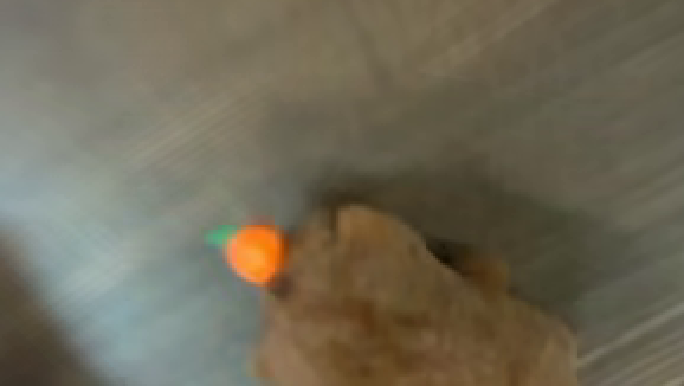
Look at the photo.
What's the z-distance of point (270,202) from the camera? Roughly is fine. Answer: 30cm
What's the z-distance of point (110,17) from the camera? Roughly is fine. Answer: 30cm
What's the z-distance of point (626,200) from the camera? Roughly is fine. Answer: 28cm
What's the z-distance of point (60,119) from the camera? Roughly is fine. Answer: 31cm
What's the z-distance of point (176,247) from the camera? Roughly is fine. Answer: 31cm
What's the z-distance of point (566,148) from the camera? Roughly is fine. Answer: 28cm
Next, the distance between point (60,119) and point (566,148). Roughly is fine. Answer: 20cm
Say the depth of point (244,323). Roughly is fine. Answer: 31cm
